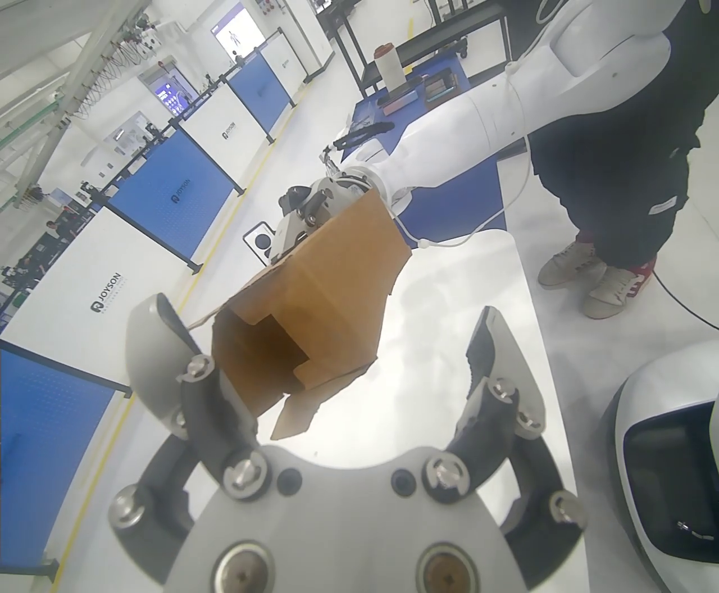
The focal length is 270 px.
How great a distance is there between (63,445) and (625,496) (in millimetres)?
3416

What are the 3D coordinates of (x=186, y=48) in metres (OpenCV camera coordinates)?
(-3.119, -4.745, 4.748)

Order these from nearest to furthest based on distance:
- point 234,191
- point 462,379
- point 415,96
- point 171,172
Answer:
1. point 462,379
2. point 415,96
3. point 171,172
4. point 234,191

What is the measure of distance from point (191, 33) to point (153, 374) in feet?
24.444

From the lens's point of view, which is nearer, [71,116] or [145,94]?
[71,116]

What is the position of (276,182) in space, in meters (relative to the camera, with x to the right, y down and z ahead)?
(-0.952, -1.475, 3.459)

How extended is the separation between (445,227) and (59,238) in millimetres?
3431

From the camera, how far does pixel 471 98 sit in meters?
0.319

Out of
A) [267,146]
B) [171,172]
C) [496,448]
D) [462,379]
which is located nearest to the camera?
[496,448]

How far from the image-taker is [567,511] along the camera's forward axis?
0.201 feet

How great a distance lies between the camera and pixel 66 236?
2.357 m

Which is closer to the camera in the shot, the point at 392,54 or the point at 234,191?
the point at 392,54

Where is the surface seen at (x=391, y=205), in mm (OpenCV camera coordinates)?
(58, -124, 366)

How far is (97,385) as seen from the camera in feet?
7.476

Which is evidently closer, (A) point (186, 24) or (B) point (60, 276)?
(B) point (60, 276)

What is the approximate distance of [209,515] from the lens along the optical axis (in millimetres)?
52

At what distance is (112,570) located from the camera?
1.443m

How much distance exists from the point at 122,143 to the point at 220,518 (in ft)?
20.098

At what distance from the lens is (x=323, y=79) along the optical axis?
5286mm

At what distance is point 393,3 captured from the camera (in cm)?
471.7

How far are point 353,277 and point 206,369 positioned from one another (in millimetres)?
114

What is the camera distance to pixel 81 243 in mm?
2311

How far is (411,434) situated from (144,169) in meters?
3.688
